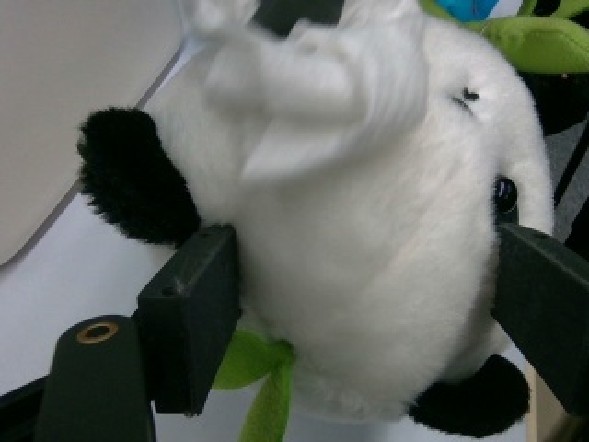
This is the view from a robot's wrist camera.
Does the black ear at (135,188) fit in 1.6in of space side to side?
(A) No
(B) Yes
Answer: (B) Yes
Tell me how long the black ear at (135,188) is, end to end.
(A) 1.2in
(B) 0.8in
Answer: (A) 1.2in
